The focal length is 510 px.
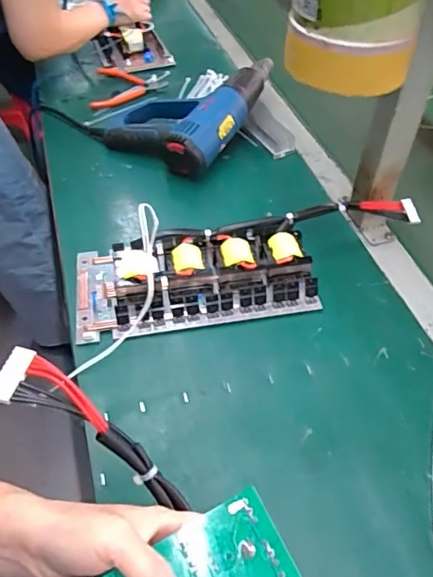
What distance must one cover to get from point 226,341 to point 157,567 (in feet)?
1.066

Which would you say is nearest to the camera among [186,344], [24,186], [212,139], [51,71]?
[186,344]

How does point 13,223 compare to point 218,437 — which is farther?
point 13,223

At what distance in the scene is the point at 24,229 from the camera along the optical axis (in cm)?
110.0

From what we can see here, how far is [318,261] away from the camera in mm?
651

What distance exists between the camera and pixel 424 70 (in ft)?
1.654

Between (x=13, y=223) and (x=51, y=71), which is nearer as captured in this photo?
(x=51, y=71)

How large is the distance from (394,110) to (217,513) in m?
0.459

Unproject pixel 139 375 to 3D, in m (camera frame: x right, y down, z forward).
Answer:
(-0.082, 0.091, 0.558)

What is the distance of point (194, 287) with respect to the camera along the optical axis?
61.0 centimetres

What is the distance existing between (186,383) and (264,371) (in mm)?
85

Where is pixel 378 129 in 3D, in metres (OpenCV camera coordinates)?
(0.194, -0.189, 0.585)

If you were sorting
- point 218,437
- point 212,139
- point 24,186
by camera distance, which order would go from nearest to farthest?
point 218,437 < point 212,139 < point 24,186

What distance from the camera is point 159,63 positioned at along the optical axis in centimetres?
99.1

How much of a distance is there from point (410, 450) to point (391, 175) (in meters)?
0.328

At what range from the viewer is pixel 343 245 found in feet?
2.229

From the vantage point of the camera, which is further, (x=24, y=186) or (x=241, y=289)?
(x=24, y=186)

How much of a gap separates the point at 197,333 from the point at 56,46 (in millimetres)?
591

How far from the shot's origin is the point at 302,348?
0.583m

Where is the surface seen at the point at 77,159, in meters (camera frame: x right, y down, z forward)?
(-0.222, -0.208, 0.793)

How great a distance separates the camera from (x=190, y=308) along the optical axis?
0.594m

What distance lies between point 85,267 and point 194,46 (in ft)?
2.209

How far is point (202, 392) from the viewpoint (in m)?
0.552
